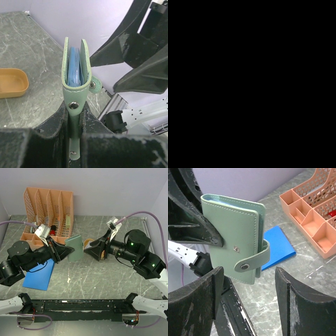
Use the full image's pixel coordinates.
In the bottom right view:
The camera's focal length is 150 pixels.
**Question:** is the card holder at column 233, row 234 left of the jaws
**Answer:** yes

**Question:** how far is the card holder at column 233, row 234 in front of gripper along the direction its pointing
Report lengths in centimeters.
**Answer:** The card holder at column 233, row 234 is 4.3 cm ahead.

